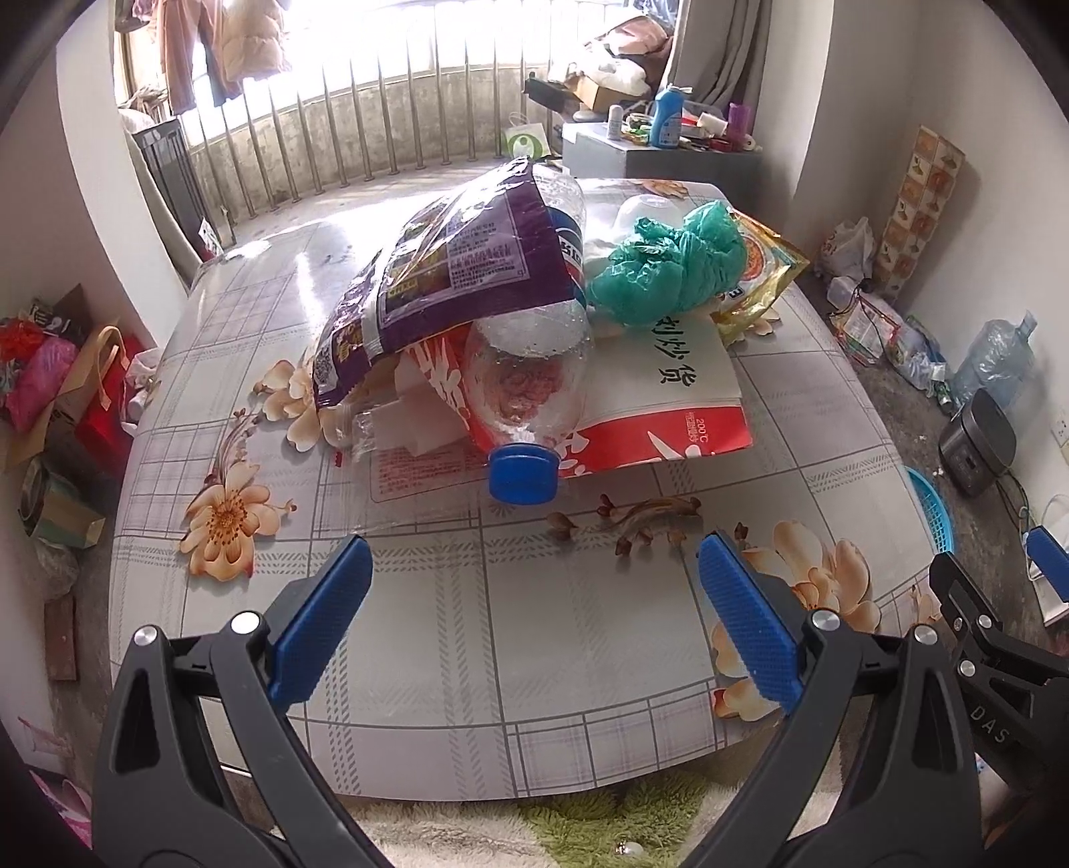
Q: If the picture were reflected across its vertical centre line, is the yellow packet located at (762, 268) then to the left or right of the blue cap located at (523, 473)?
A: Left.
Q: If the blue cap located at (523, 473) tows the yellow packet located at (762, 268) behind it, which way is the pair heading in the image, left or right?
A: Left.
